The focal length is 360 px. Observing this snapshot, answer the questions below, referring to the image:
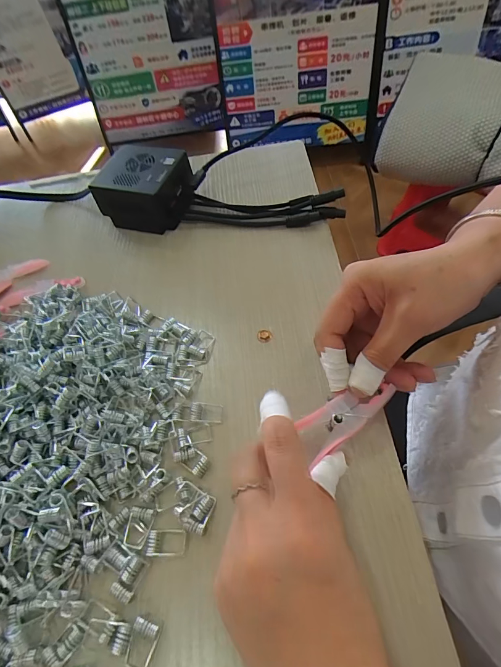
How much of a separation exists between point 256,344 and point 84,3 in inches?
77.46

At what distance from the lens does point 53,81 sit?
6.261ft

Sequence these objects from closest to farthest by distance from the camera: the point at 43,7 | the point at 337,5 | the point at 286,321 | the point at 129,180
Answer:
the point at 286,321
the point at 129,180
the point at 337,5
the point at 43,7

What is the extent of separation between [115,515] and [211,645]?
0.295 ft

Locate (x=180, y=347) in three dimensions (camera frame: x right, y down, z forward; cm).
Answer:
(-5.6, 1.1, 28.4)

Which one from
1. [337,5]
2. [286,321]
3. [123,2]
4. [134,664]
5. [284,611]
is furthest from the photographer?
[123,2]

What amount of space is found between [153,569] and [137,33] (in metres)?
1.96

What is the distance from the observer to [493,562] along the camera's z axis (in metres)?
0.20

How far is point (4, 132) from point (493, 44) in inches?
93.76

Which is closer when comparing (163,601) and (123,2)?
(163,601)

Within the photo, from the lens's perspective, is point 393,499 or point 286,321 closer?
point 393,499

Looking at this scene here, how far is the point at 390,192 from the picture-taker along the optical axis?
1.30 metres

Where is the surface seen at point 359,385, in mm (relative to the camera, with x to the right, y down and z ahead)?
(68, 33, 222)

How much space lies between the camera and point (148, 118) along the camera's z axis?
166.7 cm

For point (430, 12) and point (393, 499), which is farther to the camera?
point (430, 12)

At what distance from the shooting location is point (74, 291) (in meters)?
0.32

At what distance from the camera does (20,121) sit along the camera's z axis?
6.638 ft

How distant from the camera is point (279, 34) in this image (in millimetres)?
1270

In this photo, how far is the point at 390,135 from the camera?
0.95 metres

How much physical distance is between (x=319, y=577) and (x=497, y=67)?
1.24 metres

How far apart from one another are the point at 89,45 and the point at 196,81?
48.1cm

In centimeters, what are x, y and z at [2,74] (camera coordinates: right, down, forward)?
(-129.3, -135.1, 186.1)

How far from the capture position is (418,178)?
0.93 meters
